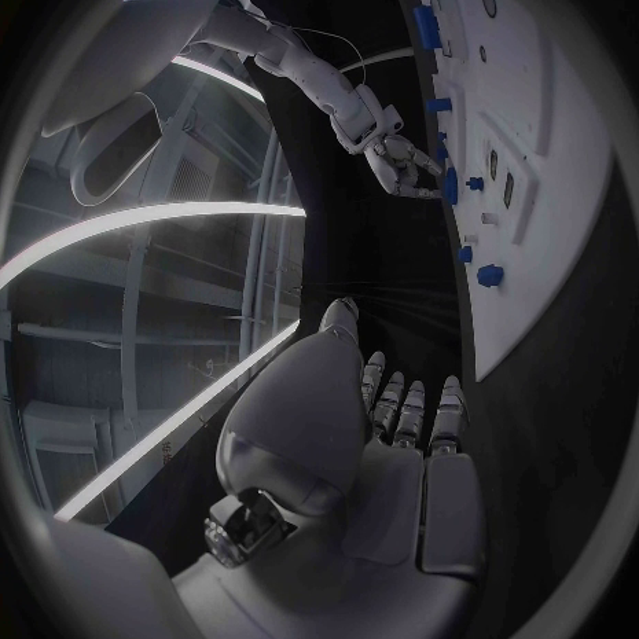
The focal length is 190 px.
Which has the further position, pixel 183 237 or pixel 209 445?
pixel 183 237

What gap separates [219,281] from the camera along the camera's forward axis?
195.7 centimetres

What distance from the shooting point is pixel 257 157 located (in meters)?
2.301

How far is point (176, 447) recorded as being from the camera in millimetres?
1456

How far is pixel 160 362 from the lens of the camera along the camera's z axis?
154.7 centimetres

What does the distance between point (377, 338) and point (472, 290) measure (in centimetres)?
78.0

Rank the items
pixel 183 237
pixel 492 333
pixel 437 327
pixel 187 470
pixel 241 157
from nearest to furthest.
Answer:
pixel 492 333, pixel 187 470, pixel 437 327, pixel 183 237, pixel 241 157

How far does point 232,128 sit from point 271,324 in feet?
7.599

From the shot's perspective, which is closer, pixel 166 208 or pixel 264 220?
pixel 166 208

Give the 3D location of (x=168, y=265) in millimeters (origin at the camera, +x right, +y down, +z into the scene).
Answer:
(-1523, -431, 1511)

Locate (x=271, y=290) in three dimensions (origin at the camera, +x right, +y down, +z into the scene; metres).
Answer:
(-0.600, -0.287, 2.290)

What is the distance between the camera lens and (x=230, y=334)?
2.116m

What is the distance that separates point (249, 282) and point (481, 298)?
2141mm

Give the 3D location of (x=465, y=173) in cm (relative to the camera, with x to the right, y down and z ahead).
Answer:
(18.8, -15.3, 17.0)

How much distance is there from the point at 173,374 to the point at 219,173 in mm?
1970

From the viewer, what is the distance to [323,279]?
1.452 m

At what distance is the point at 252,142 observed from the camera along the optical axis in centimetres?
221.8

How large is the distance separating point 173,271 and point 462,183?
7.154 ft

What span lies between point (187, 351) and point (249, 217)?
149.9 centimetres

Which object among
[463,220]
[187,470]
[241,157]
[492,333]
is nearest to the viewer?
[492,333]

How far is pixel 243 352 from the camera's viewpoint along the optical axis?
6.657ft

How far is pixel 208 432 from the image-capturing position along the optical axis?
0.712 m

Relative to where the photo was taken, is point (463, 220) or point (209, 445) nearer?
point (463, 220)
